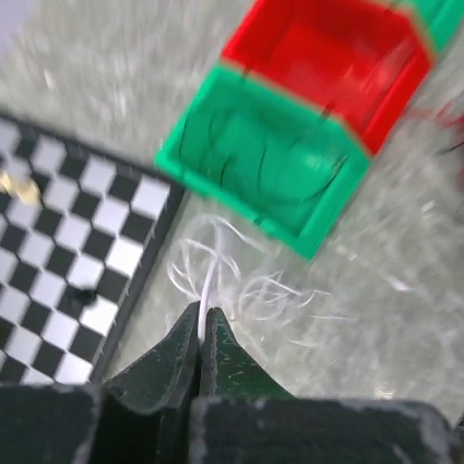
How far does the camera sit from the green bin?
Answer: About 0.478 metres.
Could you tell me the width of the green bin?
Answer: About 0.118 metres.
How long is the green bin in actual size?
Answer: About 0.182 metres.
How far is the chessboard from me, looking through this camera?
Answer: About 0.506 metres.
